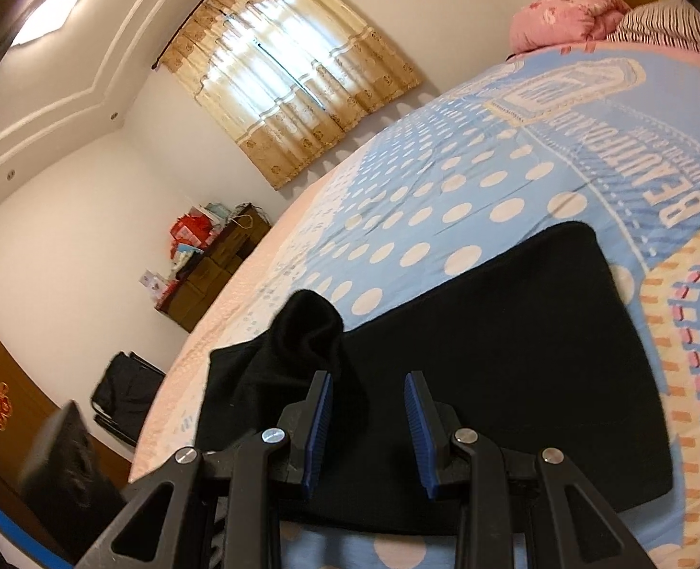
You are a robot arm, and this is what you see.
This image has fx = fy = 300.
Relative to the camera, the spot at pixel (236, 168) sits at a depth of 243.4 cm.
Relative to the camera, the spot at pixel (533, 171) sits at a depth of 21.4 cm.
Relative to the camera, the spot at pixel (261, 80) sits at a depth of 187.3 cm.
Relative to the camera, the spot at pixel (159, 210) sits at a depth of 234.6 cm.
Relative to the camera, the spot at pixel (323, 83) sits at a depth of 183.5 cm.
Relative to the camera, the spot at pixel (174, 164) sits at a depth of 246.0 cm.
